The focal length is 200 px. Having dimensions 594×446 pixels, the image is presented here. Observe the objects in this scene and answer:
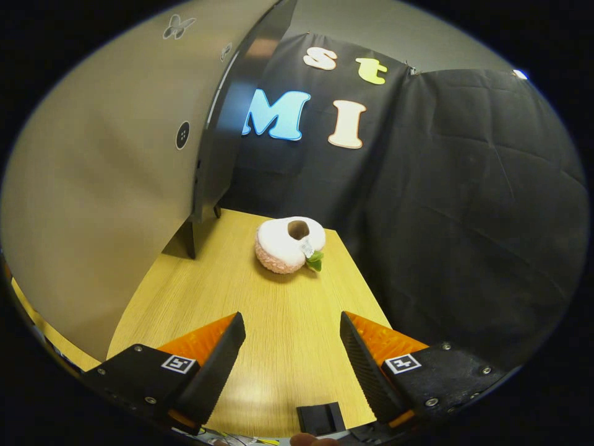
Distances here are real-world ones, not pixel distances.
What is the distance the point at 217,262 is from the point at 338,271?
30.7cm

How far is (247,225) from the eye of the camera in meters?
0.619

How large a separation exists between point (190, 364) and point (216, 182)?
432 millimetres

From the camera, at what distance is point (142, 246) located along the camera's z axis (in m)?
0.162

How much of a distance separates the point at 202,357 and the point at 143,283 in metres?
0.327

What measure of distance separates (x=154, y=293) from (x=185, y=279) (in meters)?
0.076

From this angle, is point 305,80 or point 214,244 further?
point 305,80

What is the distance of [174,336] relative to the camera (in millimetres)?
211

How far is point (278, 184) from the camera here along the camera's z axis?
2.642ft

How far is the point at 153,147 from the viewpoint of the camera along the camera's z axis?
14.2 cm

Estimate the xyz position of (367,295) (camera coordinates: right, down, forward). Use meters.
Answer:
(0.171, 0.196, 0.431)

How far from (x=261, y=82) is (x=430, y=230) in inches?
40.61

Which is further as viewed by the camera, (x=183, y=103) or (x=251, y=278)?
(x=251, y=278)

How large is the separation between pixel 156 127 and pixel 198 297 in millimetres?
313

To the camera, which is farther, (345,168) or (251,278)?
(345,168)

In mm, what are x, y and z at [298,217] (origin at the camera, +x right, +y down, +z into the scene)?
(4, -15, 486)

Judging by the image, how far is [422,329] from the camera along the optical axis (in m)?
0.565

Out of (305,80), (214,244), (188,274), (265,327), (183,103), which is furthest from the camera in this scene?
(305,80)

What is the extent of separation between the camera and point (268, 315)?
1.032 ft

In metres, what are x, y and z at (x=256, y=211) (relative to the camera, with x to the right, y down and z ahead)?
(-0.169, -0.055, 0.818)

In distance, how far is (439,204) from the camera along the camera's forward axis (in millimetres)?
624

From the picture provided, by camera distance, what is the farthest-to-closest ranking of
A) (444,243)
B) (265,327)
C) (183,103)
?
(444,243) → (265,327) → (183,103)

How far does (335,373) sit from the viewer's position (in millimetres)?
218
